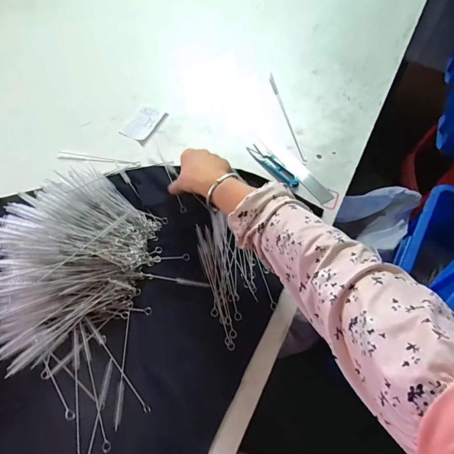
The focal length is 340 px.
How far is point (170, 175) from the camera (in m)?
0.589
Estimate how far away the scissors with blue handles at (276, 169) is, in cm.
60.1
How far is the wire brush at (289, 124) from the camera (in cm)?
65.9
